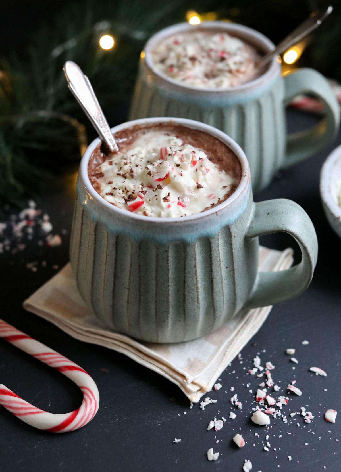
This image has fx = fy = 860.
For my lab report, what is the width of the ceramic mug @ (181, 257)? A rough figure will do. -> Roughly 12 centimetres.
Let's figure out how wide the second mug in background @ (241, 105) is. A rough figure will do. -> Best guess: 13 centimetres.
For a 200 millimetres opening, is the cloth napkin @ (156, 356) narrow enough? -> Yes.
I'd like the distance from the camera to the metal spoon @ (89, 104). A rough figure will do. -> It's 46 centimetres away.
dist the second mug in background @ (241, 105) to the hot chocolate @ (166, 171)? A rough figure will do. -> About 10 centimetres, straight-line.
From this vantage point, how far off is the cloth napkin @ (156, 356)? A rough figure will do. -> I'd say 45 centimetres.
